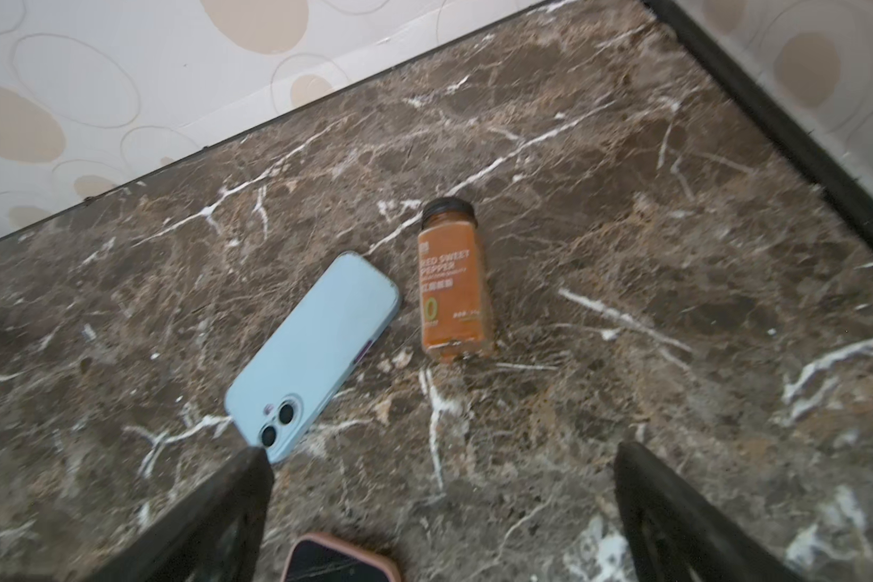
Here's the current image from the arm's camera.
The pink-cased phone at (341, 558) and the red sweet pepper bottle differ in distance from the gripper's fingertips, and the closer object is the red sweet pepper bottle.
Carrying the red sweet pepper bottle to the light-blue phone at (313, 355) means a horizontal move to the left in the frame.
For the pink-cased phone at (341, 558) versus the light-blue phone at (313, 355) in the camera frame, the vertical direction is down.
